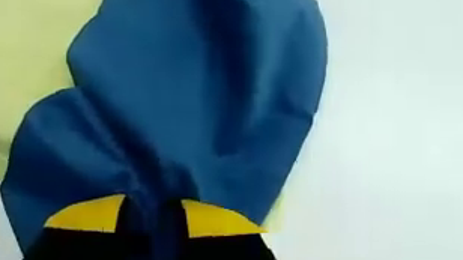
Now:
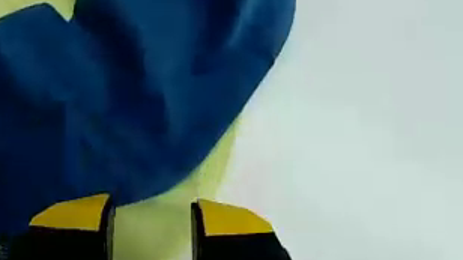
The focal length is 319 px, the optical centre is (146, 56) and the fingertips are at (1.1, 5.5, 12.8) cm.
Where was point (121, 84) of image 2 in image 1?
[153, 181]
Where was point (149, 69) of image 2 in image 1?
[169, 160]
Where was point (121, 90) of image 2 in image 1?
[156, 188]
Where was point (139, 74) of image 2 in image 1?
[159, 171]
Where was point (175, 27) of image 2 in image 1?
[188, 103]
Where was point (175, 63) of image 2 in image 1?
[196, 147]
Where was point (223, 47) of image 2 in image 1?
[249, 116]
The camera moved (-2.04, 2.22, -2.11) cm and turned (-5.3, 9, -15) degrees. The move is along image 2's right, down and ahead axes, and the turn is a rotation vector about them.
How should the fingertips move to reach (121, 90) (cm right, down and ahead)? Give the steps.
Match in image 1: (156, 188)
Lens distortion: too large to triangulate
Depth ≈ 14.4 cm
Right of the camera = (x - centre x) × depth / focal length = (121 - 146) × 14.4 / 319 = -1.1 cm
Down from the camera = (y - centre y) × depth / focal length = (90 - 56) × 14.4 / 319 = 1.5 cm
Offset = (right, down, depth) - fingertips = (-1.1, 1.5, 14.4) - (1.1, 5.5, 12.8) = (-2.2, -4.0, 1.6) cm
Would closing now pinch that exact spot? no
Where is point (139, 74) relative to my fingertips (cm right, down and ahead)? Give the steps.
Match in image 1: (159, 171)
Lens distortion: too large to triangulate
Depth ≈ 14.3 cm
Right of the camera = (x - centre x) × depth / focal length = (139 - 146) × 14.3 / 319 = -0.3 cm
Down from the camera = (y - centre y) × depth / focal length = (74 - 56) × 14.3 / 319 = 0.8 cm
Offset = (right, down, depth) - fingertips = (-0.3, 0.8, 14.3) - (1.1, 5.5, 12.8) = (-1.4, -4.7, 1.5) cm
Would closing now pinch that exact spot? no
